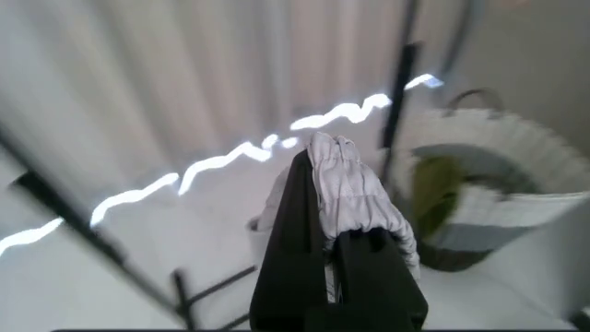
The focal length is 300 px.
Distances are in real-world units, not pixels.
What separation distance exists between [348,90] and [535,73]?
80.1 centimetres

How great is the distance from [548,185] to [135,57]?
1.356m

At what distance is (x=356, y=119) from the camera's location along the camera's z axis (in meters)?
1.641

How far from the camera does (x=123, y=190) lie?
1351mm

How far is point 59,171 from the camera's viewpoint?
112.6 cm

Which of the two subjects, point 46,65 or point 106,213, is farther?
point 106,213

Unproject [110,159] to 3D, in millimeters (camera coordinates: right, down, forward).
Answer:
(-756, -36, 1224)

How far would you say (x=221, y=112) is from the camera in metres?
1.326

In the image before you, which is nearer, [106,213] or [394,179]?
[394,179]

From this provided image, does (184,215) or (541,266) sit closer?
(541,266)

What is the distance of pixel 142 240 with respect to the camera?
120.8cm

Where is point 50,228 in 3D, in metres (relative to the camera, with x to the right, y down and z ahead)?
(-1.030, 0.256, 1.254)

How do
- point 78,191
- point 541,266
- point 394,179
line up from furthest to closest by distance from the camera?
1. point 78,191
2. point 541,266
3. point 394,179

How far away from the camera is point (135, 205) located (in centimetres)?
132.7

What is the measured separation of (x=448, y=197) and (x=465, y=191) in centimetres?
6.7

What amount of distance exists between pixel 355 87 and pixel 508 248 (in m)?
1.000

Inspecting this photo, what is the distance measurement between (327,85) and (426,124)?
676 millimetres

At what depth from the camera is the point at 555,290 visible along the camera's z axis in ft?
3.183

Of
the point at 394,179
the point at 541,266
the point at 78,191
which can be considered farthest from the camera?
the point at 78,191

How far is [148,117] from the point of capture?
1.155 meters

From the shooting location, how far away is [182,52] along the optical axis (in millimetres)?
1079

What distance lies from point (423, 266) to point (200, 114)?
1056mm

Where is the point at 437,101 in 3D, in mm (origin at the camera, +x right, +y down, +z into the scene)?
(800, -366, 1660)
